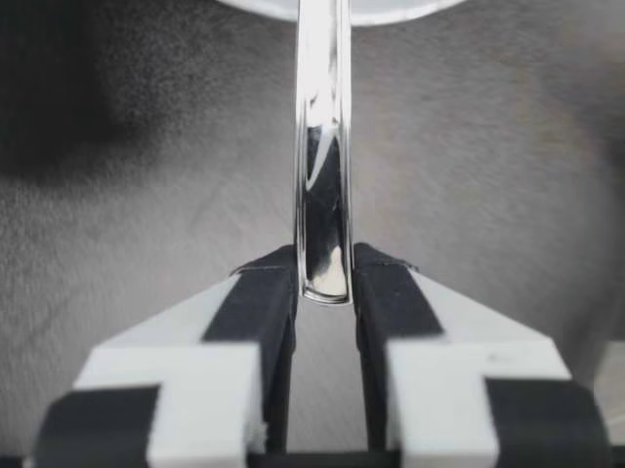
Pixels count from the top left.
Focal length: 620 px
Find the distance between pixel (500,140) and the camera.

28.3 cm

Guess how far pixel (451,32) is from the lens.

26.3 cm

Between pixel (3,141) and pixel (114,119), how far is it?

3.7 cm

